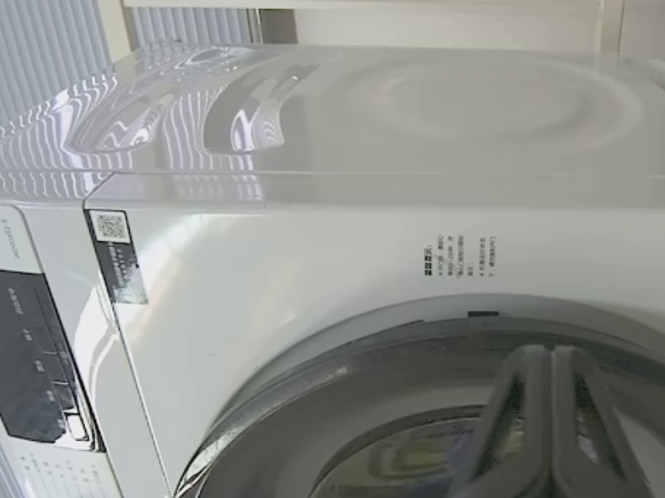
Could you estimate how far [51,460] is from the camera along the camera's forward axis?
1.953 feet

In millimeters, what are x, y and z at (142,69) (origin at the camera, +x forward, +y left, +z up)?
(727, 168, 166)

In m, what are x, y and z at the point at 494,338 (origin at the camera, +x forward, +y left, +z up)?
(0.428, -0.096, -0.054)

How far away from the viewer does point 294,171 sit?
0.487 meters

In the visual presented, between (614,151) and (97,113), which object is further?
(97,113)

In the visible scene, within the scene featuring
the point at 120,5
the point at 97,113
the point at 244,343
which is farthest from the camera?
the point at 120,5

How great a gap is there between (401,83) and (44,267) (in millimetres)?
307

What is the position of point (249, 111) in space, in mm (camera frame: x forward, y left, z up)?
(598, 61, 108)

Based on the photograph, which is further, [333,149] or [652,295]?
[333,149]

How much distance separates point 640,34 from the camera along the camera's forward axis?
1.046 meters

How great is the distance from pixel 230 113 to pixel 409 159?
0.582ft

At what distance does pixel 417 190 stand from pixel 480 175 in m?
0.044

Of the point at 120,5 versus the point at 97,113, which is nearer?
the point at 97,113

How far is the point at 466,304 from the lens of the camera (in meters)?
0.448

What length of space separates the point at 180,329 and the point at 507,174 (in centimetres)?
23.4

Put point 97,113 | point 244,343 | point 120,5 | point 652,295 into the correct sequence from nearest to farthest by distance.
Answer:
1. point 652,295
2. point 244,343
3. point 97,113
4. point 120,5

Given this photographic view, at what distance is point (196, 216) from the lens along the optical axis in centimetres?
46.2

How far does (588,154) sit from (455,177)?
9.9cm

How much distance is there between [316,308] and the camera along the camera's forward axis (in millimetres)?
479

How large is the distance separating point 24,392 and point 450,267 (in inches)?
12.43

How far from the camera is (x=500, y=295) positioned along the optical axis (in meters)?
0.449

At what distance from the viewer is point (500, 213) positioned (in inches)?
16.68

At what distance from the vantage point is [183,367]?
1.709ft
